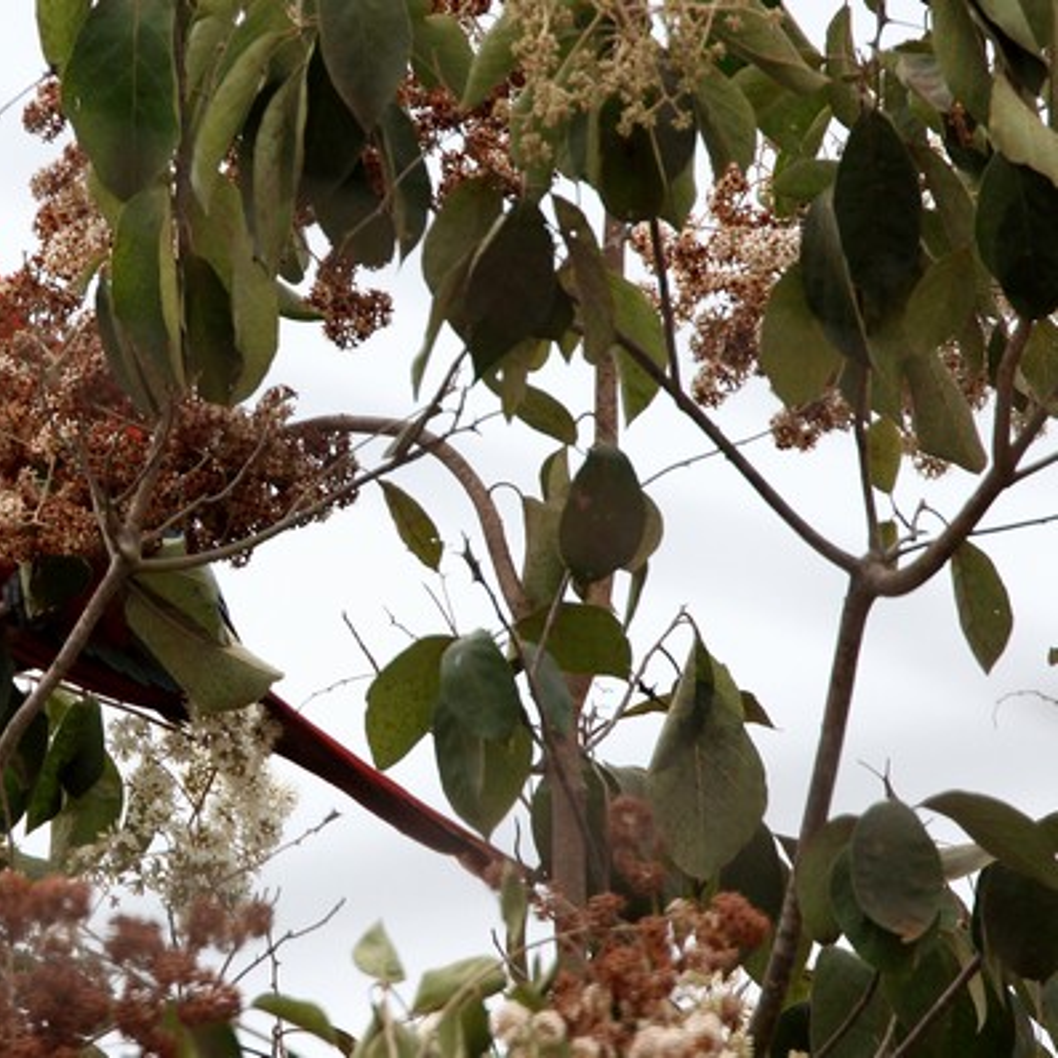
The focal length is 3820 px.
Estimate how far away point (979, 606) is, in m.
3.080
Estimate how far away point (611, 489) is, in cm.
300.4
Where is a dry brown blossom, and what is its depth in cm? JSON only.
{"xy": [97, 446], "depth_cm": 312.9}
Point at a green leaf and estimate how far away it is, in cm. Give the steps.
Location: (707, 771)
Endpoints: (702, 640), (707, 878)
Size in the image = sqrt((707 - 702)^2 + (878 - 640)^2) = 238 px
Real size: about 18.5 cm
Depth = focal length * real size / size in the image = 3820 * 18.5 / 238 = 296.9 cm
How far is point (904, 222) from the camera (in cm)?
282.6
